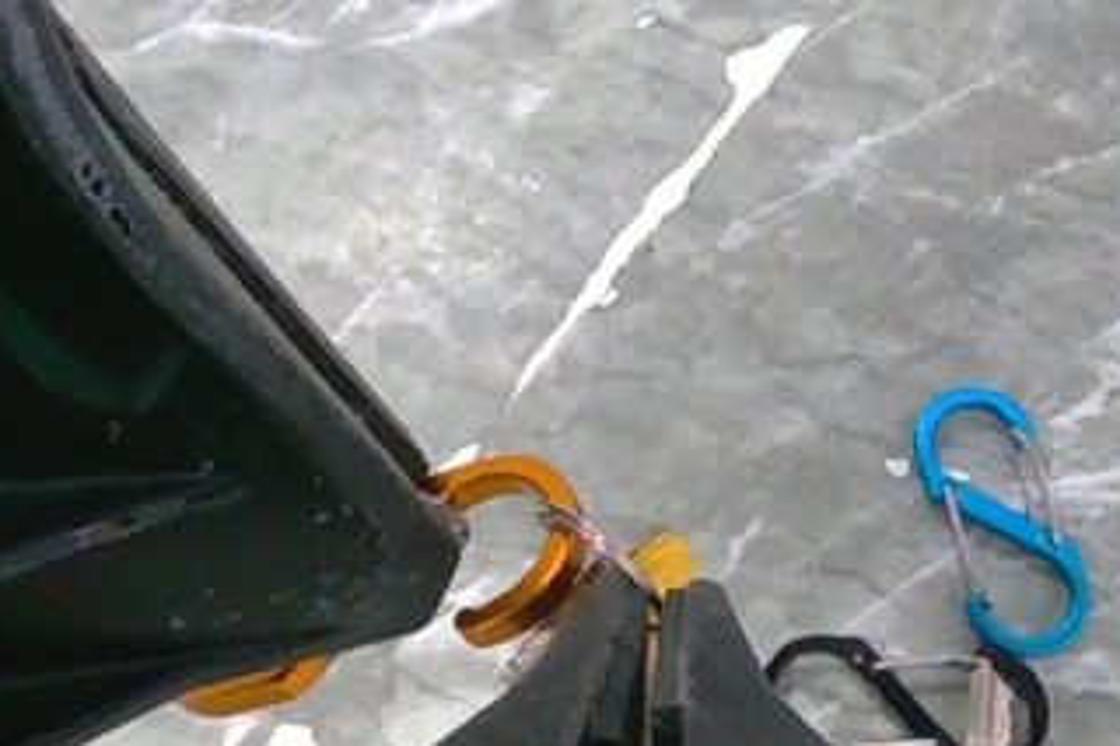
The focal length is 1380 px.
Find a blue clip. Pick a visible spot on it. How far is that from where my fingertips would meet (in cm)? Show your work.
Where the fingertips would meet: at (687, 594), depth ≈ 14.9 cm
Blue clip: at (1027, 527), depth ≈ 25.1 cm
Forward = object depth - fingertip depth = 25.1 - 14.9 = 10.2 cm
Right of the fingertips ≈ 6.0 cm
Down from the fingertips ≈ -0.1 cm
Total distance = √(forward² + right² + down²) = √(10.2² + 6.0² + (-0.1)²) = 11.8 cm
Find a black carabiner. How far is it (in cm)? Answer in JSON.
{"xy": [848, 649], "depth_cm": 24.5}
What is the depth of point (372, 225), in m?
0.280
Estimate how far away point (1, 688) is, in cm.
10.7
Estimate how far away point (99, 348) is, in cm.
9.2
